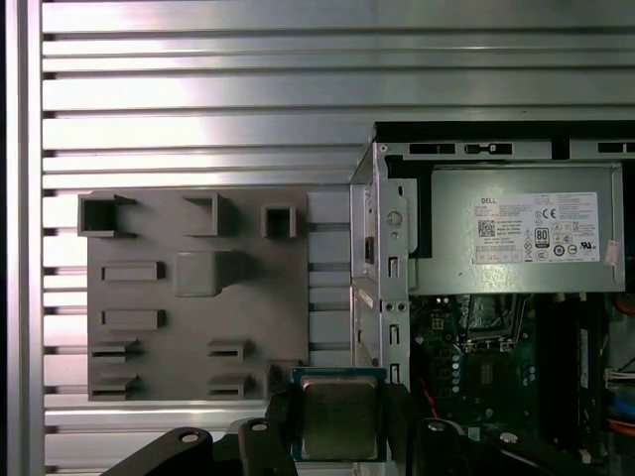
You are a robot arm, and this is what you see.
Which is the far one, the cpu at (337, 417) or the spot at pixel (120, 205)?
Options: the spot at pixel (120, 205) | the cpu at (337, 417)
the spot at pixel (120, 205)
What distance separates the spot at pixel (134, 350) from the camera?
Options: 38.5 centimetres | 58.5 centimetres | 16.7 centimetres | 25.3 centimetres
38.5 centimetres
closer one? the spot at pixel (35, 387) / the spot at pixel (613, 152)
Options: the spot at pixel (613, 152) | the spot at pixel (35, 387)
the spot at pixel (613, 152)
Q: distance between the spot at pixel (613, 152) and the cpu at (337, 417)?
Options: 12.8 centimetres | 22.1 centimetres | 38.1 centimetres
22.1 centimetres
